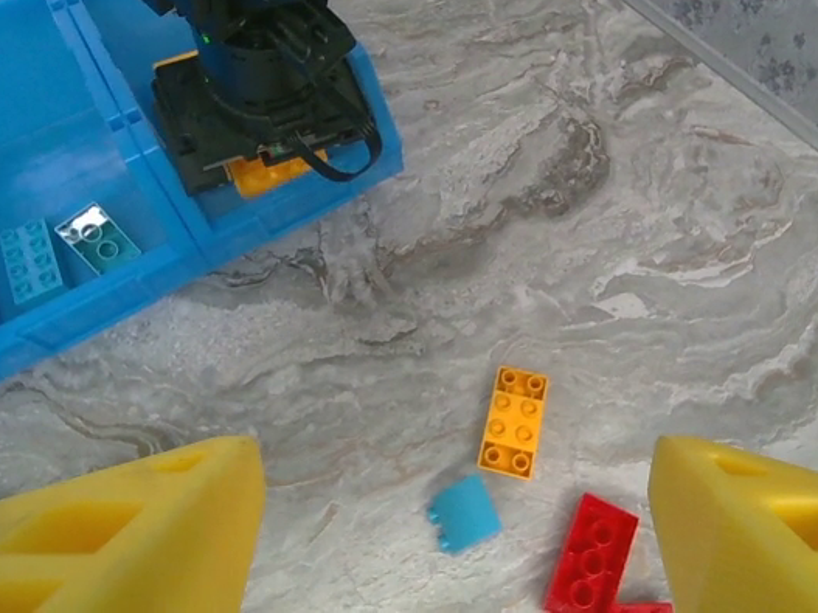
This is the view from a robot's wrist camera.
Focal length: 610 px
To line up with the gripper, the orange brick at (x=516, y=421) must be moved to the left in this image.
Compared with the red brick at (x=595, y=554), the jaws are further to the left in the image.
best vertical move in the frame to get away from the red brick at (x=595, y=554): up
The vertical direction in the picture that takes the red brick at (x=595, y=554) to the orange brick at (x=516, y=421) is up.
